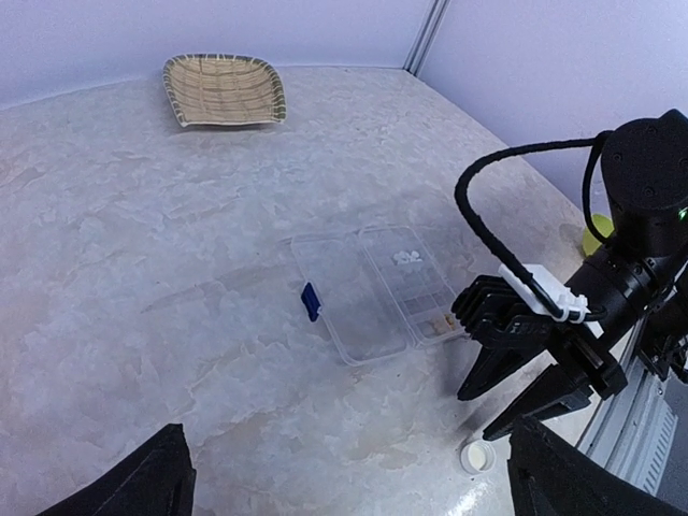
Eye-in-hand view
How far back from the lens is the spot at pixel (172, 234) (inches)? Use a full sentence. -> Along the camera's viewing axis, the spot at pixel (172, 234) is 12.2 in out.
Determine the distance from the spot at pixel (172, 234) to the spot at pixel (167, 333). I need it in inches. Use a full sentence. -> The Euclidean distance from the spot at pixel (172, 234) to the spot at pixel (167, 333) measures 3.9 in.
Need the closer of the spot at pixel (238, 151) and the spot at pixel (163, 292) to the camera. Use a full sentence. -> Between the spot at pixel (238, 151) and the spot at pixel (163, 292), the one more in the foreground is the spot at pixel (163, 292).
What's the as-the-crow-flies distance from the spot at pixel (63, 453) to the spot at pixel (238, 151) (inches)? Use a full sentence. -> The distance of the spot at pixel (63, 453) from the spot at pixel (238, 151) is about 13.9 in.
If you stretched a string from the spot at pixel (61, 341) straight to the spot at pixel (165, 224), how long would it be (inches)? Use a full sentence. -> The distance separating the spot at pixel (61, 341) and the spot at pixel (165, 224) is roughly 5.5 in.
